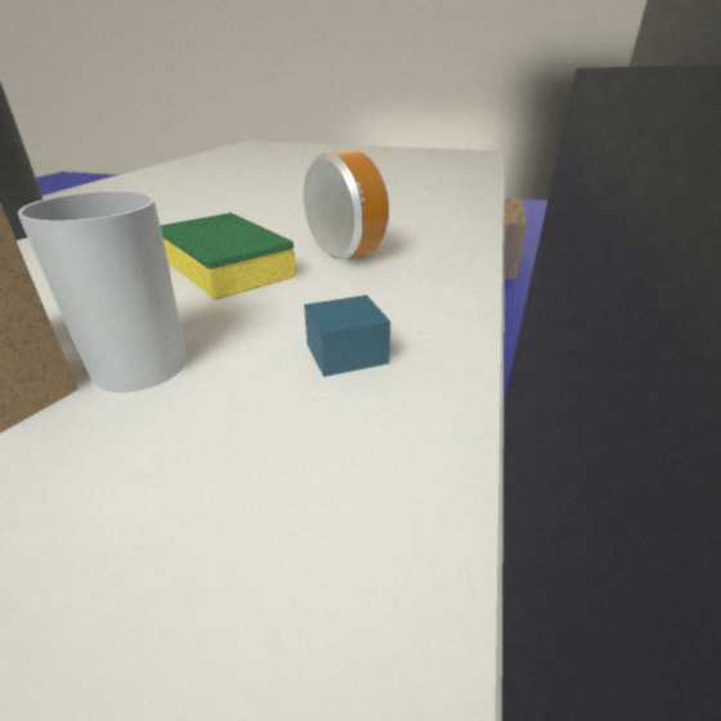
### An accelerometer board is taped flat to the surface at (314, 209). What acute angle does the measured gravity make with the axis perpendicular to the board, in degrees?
90

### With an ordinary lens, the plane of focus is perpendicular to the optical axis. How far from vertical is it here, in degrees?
33

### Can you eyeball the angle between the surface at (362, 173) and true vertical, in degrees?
47

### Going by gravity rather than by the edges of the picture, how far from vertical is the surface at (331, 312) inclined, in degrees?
90

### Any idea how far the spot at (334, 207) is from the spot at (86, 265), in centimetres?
21

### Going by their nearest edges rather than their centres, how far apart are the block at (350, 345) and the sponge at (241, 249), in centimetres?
9

